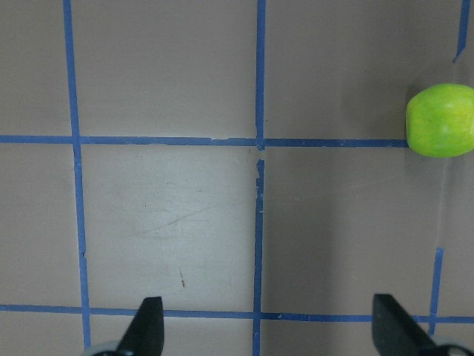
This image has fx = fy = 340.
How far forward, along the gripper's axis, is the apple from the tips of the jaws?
22.4cm

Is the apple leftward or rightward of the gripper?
right

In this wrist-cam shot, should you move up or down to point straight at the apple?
up

